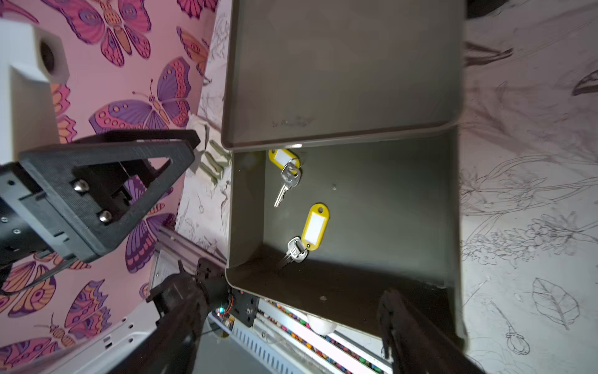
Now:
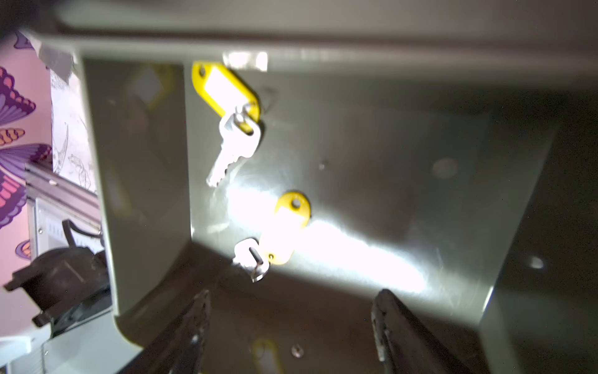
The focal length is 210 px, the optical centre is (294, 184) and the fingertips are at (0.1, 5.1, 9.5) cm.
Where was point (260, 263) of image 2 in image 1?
[302, 251]
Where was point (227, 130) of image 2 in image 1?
[284, 175]
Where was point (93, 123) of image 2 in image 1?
[233, 178]
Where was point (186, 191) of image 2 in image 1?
[262, 215]
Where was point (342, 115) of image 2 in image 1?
[341, 159]
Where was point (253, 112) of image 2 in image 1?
[296, 164]
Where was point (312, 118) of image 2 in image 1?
[326, 163]
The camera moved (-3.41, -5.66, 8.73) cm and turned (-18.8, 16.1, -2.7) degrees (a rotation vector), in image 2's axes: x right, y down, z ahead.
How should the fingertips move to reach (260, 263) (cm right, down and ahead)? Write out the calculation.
Match in image 1: (302, 251)
Lens distortion: small
Corrected for the turn = (302, 251) rotated by (18.8, -16.1, 2.7) degrees = (241, 179)
Parallax in y = 179 - 263 = -84 px
Pixels from centre = 179 - 184 = -5 px
Depth = (focal length × move down - pixels from centre × move ahead) / parallax = (210 × (-5.66) - (-5) × 8.73) / (-84) = (-1188.6 - (-43.65)) / (-84) = -1144.95 / (-84) = 13.6 cm
Right of the camera ≈ -2.2 cm
Down from the camera ≈ 4.8 cm
Offset = (right, down, depth) - fingertips = (-2.2, 4.8, 13.6) - (0.1, 5.1, 9.5) = (-2.3, -0.3, 4.1) cm
If I closed now, would that point be between the fingertips? no
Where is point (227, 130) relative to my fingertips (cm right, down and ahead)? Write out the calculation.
Match in image 1: (284, 175)
Lens distortion: small
Corrected for the turn = (284, 175) rotated by (18.8, -16.1, 2.7) degrees = (221, 97)
Parallax in y = 97 - 130 = -33 px
Pixels from centre = 97 - 184 = -87 px
Depth = (focal length × move down - pixels from centre × move ahead) / parallax = (210 × (-5.66) - (-87) × 8.73) / (-33) = (-1188.6 - (-759.51)) / (-33) = -429.09 / (-33) = 13.0 cm
Right of the camera ≈ -4.1 cm
Down from the camera ≈ -3.1 cm
Offset = (right, down, depth) - fingertips = (-4.1, -3.1, 13.0) - (0.1, 5.1, 9.5) = (-4.2, -8.2, 3.5) cm
If I closed now, would that point be between the fingertips? no
